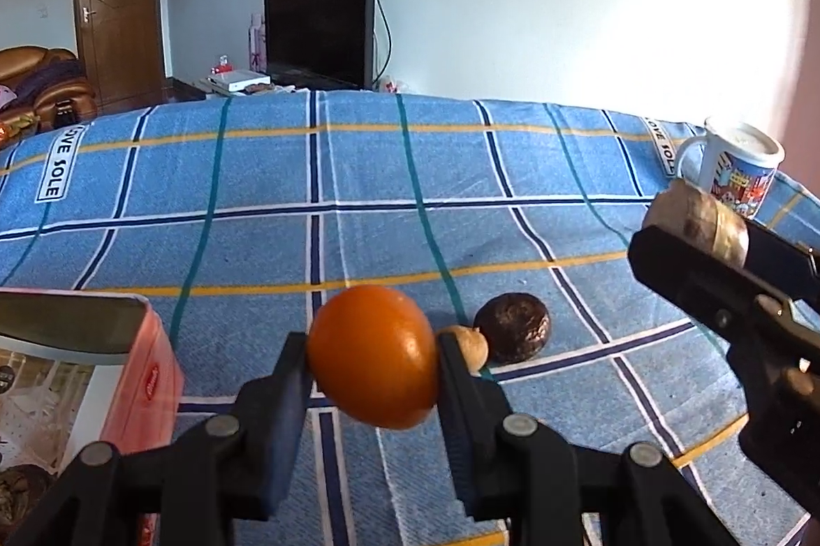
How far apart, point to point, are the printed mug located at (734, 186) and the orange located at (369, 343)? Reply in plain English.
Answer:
I'd say 0.418 meters.
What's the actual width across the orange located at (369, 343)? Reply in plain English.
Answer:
Approximately 0.033 meters.
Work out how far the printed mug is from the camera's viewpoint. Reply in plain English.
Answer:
Its depth is about 0.304 meters.
